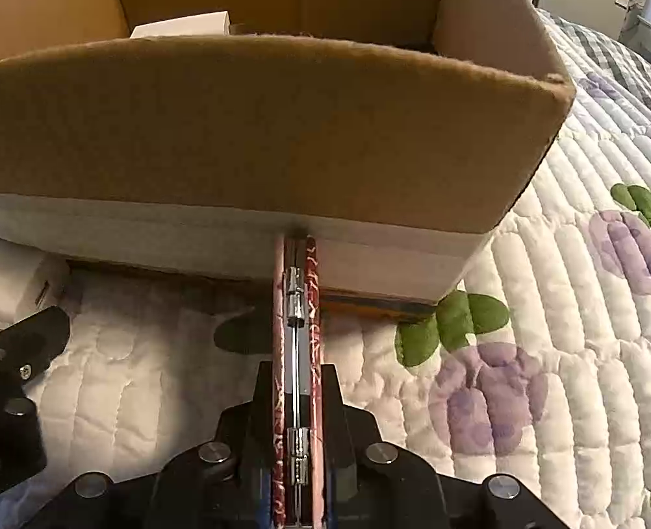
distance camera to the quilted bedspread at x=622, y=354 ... 120 mm
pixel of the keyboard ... Keyboard not found
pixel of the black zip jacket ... Not in frame
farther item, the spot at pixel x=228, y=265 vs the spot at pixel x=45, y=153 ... The spot at pixel x=228, y=265
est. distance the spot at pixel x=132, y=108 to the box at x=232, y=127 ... 20 mm
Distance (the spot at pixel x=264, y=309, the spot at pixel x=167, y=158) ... 84 mm
